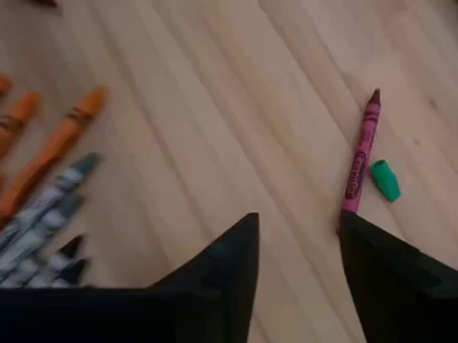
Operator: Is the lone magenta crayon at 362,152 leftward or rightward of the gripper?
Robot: Right
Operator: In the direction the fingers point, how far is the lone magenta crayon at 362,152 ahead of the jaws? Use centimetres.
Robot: About 7.3 centimetres
